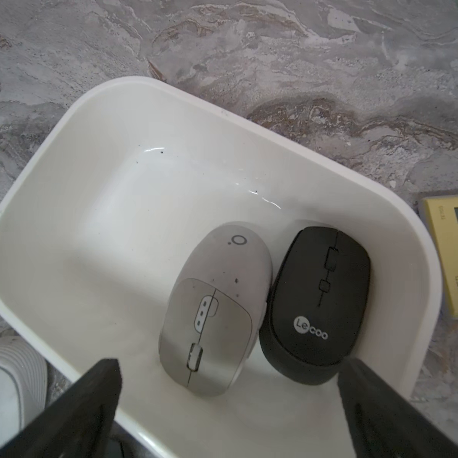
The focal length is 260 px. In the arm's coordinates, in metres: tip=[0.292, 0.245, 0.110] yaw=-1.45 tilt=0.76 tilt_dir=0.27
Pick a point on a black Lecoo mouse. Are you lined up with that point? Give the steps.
Black Lecoo mouse: at (316, 306)
Going straight down, the gripper lands at: (247, 346)
Offset right in the image ≈ 0.044 m
Offset up in the image ≈ 0.023 m
Image right, in the arm's axes = (cos(yaw), sin(yaw)) = (cos(-1.45), sin(-1.45)) = (0.121, -0.993)
Image up, in the arm's axes = (-sin(yaw), cos(yaw)) = (0.993, 0.121)
Move = offset right * image right + offset up * image up = 0.044 * (0.121, -0.993) + 0.023 * (0.993, 0.121) = (0.028, -0.041) m
Goal = tip + move = (0.292, 0.245) + (0.028, -0.041) = (0.320, 0.204) m
Distance to move = sqrt(0.028^2 + (-0.041)^2) = 0.050 m
Lined up (within 0.02 m)? 0.050 >= 0.02, so no
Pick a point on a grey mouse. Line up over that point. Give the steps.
Grey mouse: at (216, 309)
Going straight down, the gripper lands at: (247, 346)
Offset right in the image ≈ -0.019 m
Offset up in the image ≈ 0.020 m
Image right, in the arm's axes = (cos(yaw), sin(yaw)) = (cos(-1.45), sin(-1.45)) = (0.121, -0.993)
Image up, in the arm's axes = (-sin(yaw), cos(yaw)) = (0.993, 0.121)
Move = offset right * image right + offset up * image up = -0.019 * (0.121, -0.993) + 0.020 * (0.993, 0.121) = (0.018, 0.021) m
Goal = tip + move = (0.292, 0.245) + (0.018, 0.021) = (0.310, 0.266) m
Distance to move = sqrt(0.018^2 + 0.021^2) = 0.028 m
Lined up before moving (within 0.02 m)? 0.028 >= 0.02, so no
